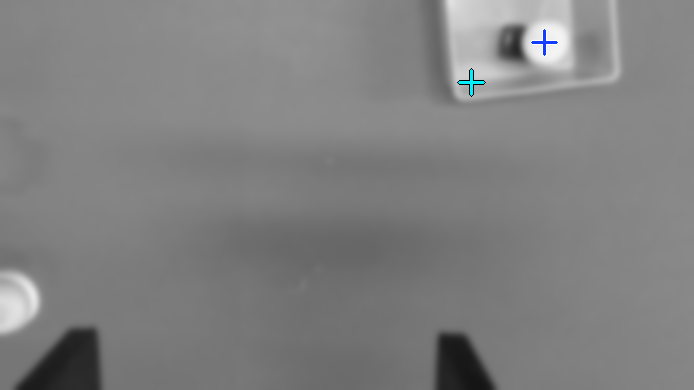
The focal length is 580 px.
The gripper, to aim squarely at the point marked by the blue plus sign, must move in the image up.
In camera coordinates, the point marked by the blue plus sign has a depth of 48 centimetres.
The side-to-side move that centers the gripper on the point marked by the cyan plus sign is 17 centimetres to the right.
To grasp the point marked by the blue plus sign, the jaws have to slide right.
